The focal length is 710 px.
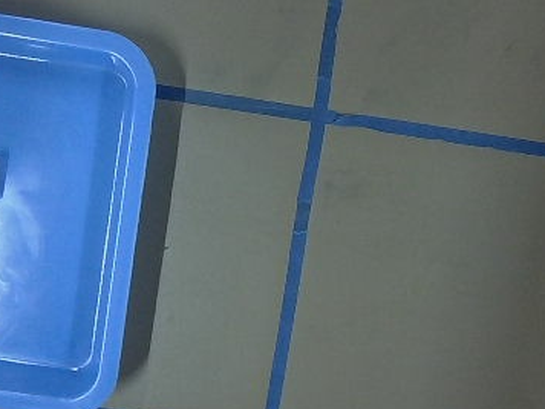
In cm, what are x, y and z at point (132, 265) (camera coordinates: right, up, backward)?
(-9.4, -4.1, -48.5)

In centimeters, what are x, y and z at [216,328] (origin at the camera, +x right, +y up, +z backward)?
(-4.0, -9.0, -52.1)

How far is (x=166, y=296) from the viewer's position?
518 mm

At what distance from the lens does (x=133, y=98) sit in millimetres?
469

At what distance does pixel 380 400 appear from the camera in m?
0.53

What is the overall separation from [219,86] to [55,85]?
0.371ft

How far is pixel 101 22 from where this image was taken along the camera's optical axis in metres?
0.49

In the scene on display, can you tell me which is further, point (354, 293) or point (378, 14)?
point (354, 293)

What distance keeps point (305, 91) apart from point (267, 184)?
0.07 metres

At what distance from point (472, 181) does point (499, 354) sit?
5.13 inches

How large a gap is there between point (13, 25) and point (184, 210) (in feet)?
0.55

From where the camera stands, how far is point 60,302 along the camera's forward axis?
518 millimetres

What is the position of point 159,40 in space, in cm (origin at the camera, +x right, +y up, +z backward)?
(-7.8, 11.3, -49.0)

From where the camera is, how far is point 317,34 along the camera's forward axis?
0.49m

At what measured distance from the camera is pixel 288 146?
500 millimetres

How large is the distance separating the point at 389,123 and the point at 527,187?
10.9 centimetres

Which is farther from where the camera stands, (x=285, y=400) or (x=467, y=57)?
(x=285, y=400)

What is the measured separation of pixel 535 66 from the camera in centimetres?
48.8

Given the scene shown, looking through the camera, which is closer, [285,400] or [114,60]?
[114,60]

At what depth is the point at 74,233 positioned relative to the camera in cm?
51.1

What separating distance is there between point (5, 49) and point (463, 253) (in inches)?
13.79
